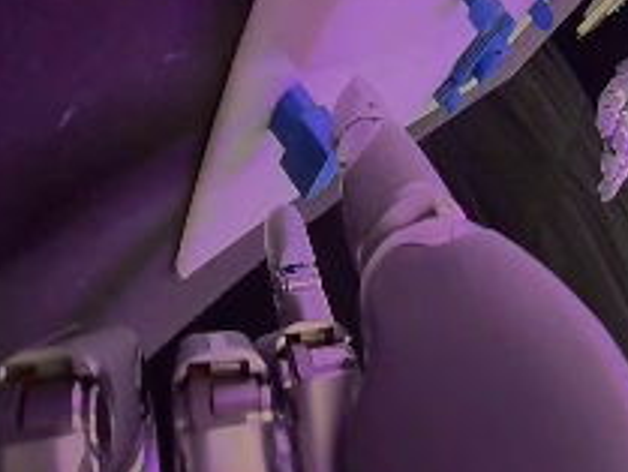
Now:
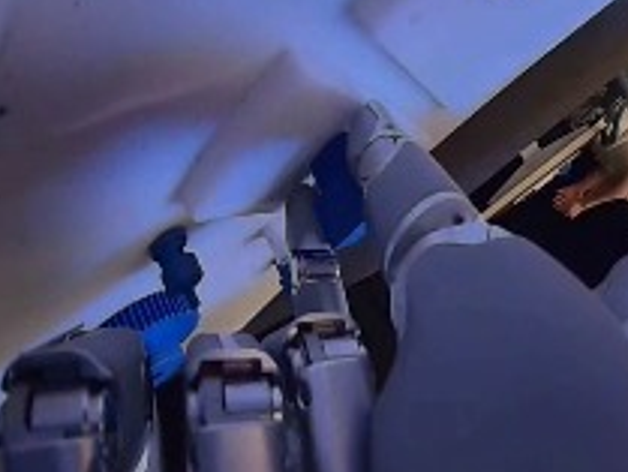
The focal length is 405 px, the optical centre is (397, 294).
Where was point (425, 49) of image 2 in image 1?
out of view
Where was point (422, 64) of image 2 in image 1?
out of view
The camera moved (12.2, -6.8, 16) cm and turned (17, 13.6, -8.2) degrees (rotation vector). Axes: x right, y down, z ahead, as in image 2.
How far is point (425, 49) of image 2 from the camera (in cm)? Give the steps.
In image 1: out of view, so can't triangulate
Estimated depth ≈ 11.4 cm
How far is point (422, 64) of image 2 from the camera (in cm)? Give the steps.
In image 1: out of view, so can't triangulate
Estimated depth ≈ 12.1 cm
